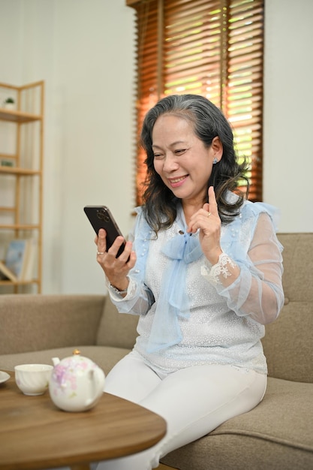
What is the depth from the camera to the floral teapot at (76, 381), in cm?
108.7
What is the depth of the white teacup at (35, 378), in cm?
123.6
